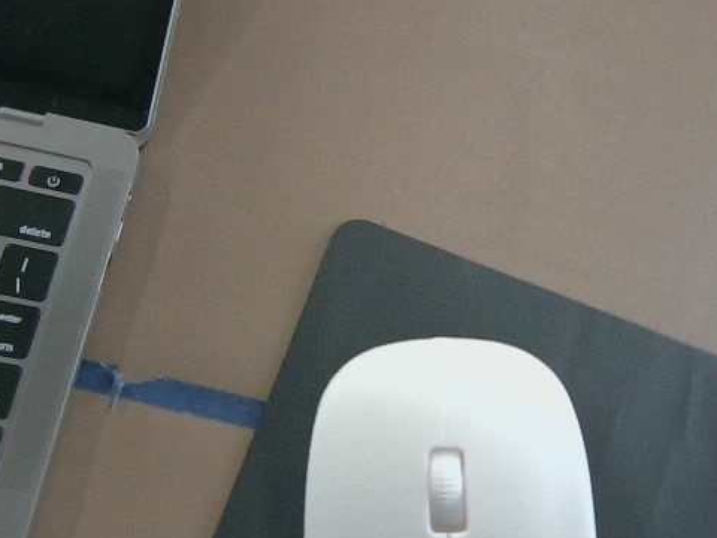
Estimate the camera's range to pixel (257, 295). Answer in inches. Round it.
Roughly 10in
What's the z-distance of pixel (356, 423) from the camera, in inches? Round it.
Roughly 6in
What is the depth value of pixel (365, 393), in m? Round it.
Roughly 0.17m
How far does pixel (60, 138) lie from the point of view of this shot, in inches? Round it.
Roughly 10in
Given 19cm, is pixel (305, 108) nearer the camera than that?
No
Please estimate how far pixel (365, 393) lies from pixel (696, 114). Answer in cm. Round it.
Roughly 20cm
